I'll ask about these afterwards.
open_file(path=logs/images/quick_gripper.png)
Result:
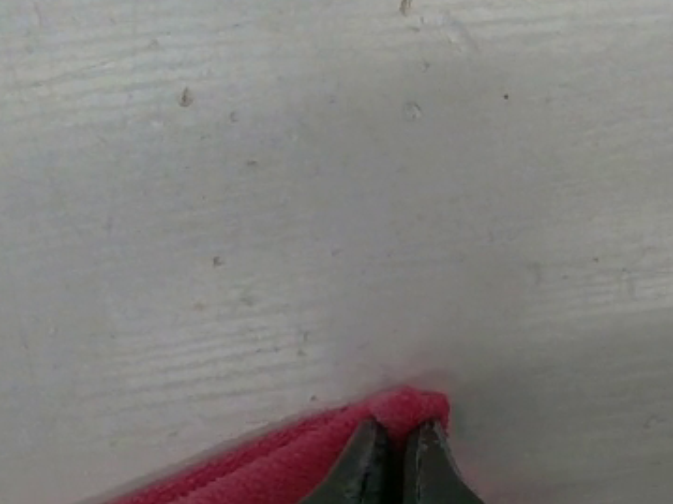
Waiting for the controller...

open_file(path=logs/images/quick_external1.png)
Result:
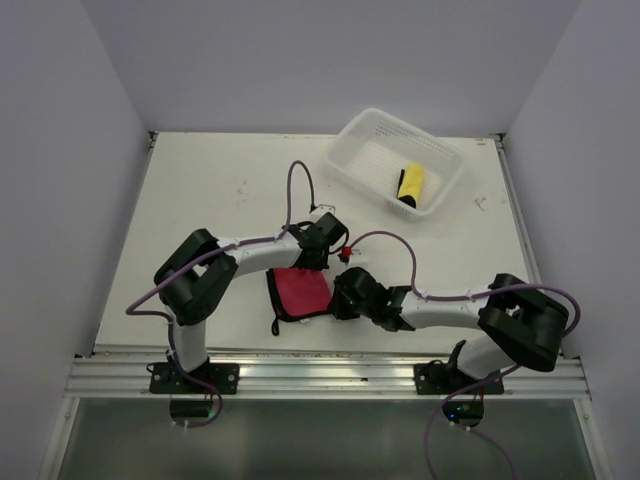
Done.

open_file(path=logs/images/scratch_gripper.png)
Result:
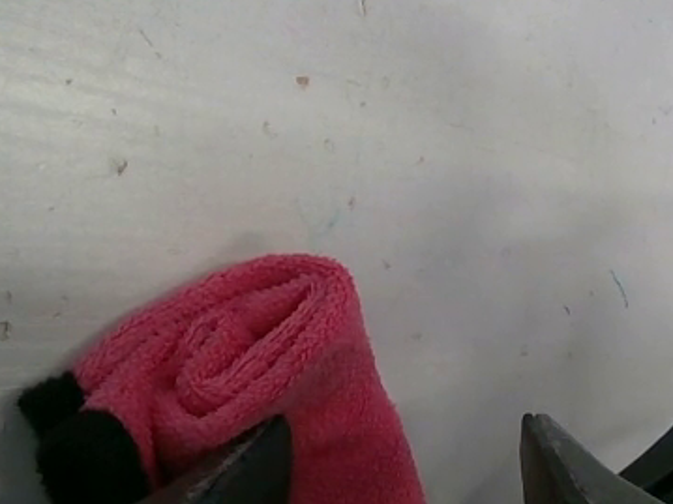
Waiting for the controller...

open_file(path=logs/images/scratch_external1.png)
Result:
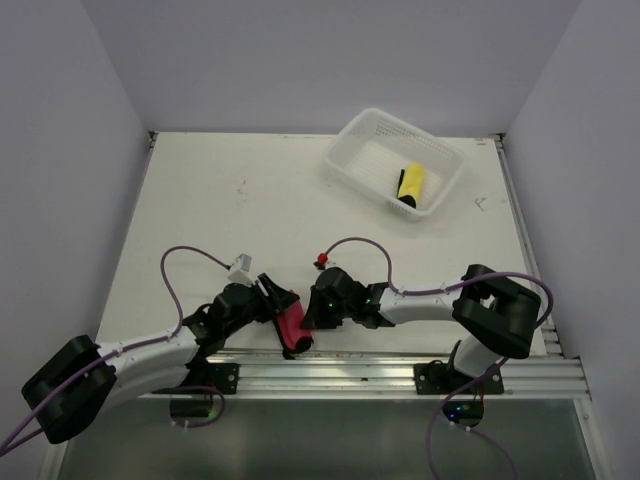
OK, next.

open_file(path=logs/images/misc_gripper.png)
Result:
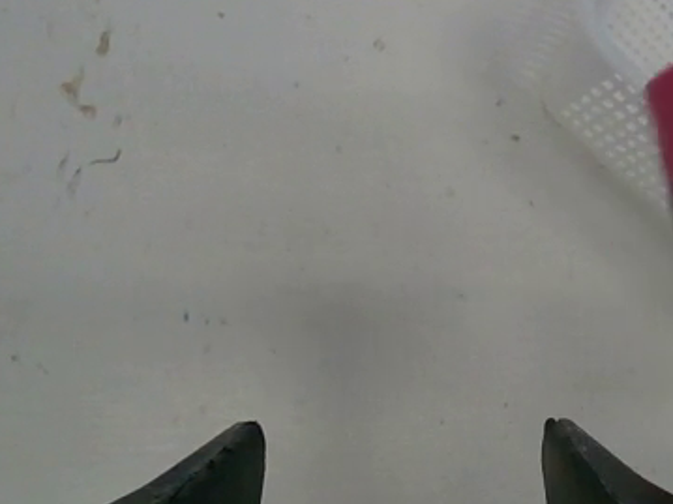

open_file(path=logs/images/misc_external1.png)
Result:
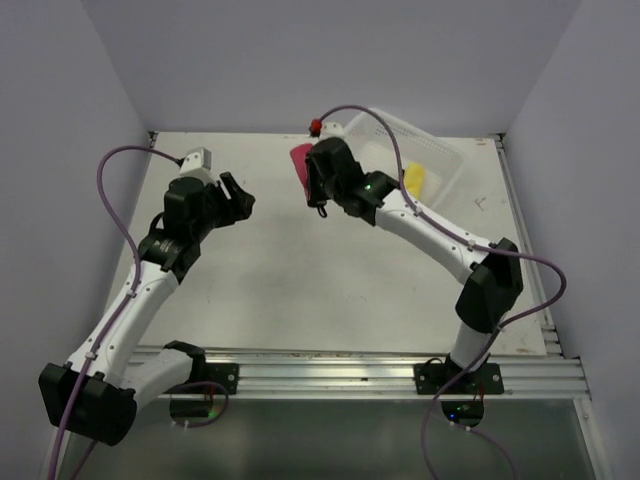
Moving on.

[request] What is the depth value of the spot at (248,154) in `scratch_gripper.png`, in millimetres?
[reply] 165 mm.
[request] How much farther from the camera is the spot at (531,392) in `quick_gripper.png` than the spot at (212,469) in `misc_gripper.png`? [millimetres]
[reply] 32 mm.
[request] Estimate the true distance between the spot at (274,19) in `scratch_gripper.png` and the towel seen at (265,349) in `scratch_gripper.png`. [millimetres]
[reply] 78 mm.
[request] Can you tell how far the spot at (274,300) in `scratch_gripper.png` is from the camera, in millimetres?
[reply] 142 mm.
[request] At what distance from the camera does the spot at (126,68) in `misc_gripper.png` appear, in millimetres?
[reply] 417 mm.
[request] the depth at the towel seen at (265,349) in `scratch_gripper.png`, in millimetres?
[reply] 135 mm.
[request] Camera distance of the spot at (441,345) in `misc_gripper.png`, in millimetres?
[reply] 420 mm.
